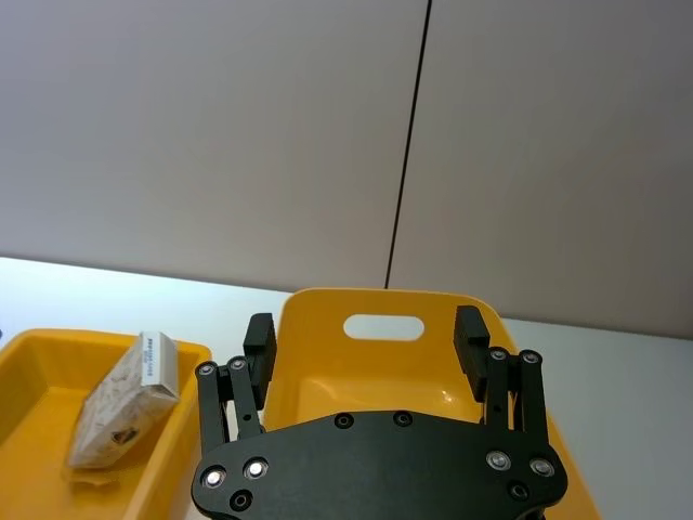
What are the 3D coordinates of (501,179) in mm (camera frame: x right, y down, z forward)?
(161, -84, 444)

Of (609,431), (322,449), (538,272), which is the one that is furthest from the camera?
(538,272)

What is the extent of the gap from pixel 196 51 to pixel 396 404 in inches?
15.87

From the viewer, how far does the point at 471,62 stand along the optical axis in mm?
383

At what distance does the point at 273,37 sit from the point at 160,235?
0.288 m

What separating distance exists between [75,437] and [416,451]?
33.9 cm

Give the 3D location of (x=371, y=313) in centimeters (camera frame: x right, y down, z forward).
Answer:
(2.3, 5.2, 41.3)

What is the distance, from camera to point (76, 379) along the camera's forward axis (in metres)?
0.390

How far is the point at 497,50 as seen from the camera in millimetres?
375

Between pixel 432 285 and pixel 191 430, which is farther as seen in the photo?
pixel 432 285

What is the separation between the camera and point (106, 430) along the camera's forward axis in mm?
310

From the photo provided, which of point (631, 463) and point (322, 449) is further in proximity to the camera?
point (631, 463)

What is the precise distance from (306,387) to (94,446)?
194 millimetres

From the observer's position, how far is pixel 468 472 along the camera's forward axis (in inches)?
4.05

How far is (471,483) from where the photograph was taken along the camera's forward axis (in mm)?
101

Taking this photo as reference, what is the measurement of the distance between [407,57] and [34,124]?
414 mm

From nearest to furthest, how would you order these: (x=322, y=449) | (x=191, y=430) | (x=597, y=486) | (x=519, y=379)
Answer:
(x=322, y=449) → (x=519, y=379) → (x=191, y=430) → (x=597, y=486)

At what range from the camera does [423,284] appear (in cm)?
54.2

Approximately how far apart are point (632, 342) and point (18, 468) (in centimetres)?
66.4

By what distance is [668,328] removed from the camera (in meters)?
0.536

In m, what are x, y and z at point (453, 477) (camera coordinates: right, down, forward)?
(0.025, 0.053, 0.102)

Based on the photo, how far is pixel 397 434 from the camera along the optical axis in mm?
113

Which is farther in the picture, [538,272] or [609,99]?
[538,272]
